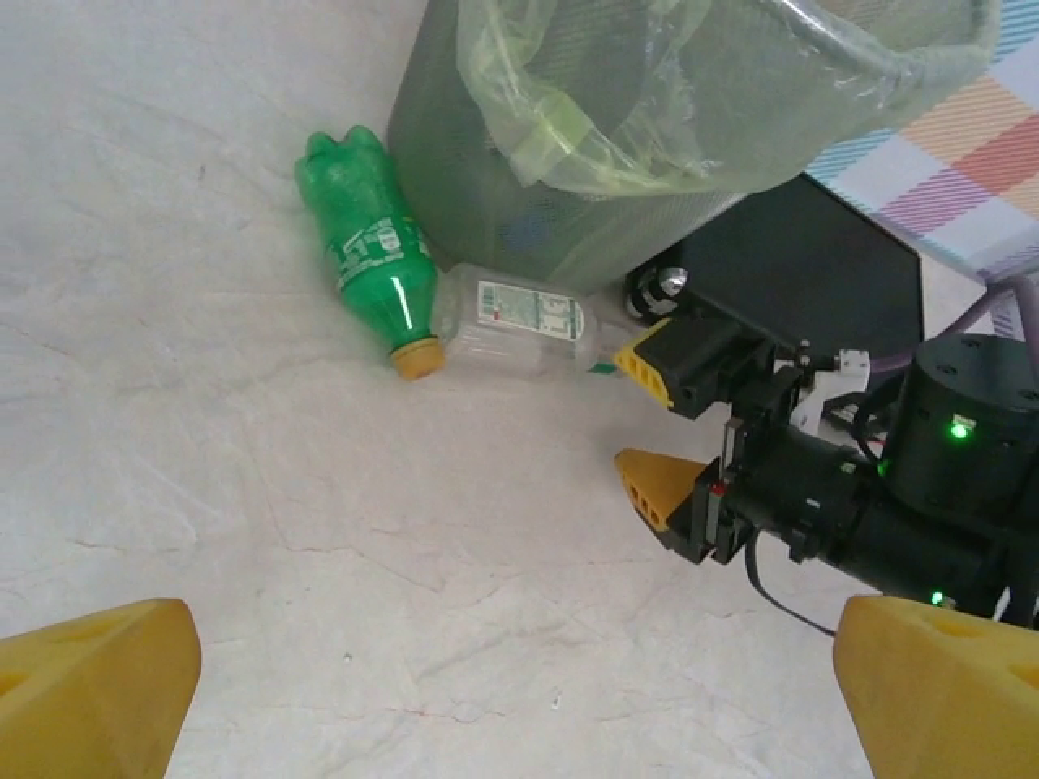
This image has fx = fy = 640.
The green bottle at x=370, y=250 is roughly 2.2in across.
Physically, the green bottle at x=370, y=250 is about 6.3in in length.
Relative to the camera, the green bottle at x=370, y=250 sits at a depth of 14.7in.
